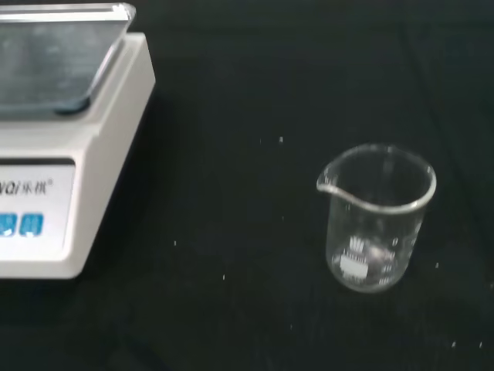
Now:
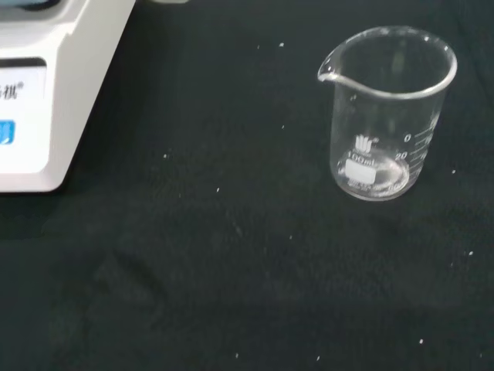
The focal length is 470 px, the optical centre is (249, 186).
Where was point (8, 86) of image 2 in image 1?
[38, 183]
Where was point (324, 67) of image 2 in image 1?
[322, 179]
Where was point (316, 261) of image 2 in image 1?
[314, 351]
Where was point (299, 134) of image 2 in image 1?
[298, 226]
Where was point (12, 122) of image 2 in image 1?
[41, 216]
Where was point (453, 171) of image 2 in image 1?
[436, 266]
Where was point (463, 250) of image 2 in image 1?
[447, 341]
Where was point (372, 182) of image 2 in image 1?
[364, 276]
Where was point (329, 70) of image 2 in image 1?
[326, 182]
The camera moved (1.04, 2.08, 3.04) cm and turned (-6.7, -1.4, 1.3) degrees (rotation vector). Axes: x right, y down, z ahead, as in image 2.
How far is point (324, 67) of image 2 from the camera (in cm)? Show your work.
Same point in image 1: (322, 179)
Lens distortion: small
With the camera's turn undone = (322, 179) rotated by (6.7, 1.4, -1.3) degrees = (334, 122)
Parallax in y = 122 - 67 = 55 px
Pixels from centre = 122 - 186 = -64 px
Depth = (focal length * move down - pixels from centre * move ahead) / parallax = (470 * 2.08 - (-64) * 3.04) / 55 = (977.6 - (-194.56)) / 55 = 1172.16 / 55 = 21.3 cm
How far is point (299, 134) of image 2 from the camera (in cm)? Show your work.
Same point in image 1: (298, 226)
Lens distortion: small
With the camera's turn undone = (298, 226) rotated by (6.7, 1.4, -1.3) degrees = (310, 170)
Parallax in y = 170 - 134 = 36 px
Pixels from centre = 170 - 186 = -16 px
Depth = (focal length * move down - pixels from centre * move ahead) / parallax = (470 * 2.08 - (-16) * 3.04) / 36 = (977.6 - (-48.64)) / 36 = 1026.24 / 36 = 28.5 cm
